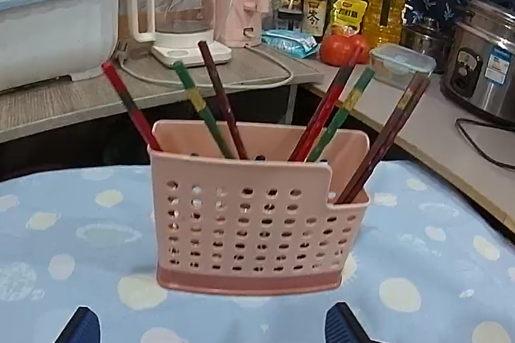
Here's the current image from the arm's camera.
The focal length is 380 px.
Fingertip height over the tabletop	7 inches.
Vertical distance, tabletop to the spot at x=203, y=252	2 inches.
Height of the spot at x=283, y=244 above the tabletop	2 inches.
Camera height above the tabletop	11 inches.
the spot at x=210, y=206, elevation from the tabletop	4 inches.
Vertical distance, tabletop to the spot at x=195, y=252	2 inches.
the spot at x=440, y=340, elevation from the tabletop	0 inches.
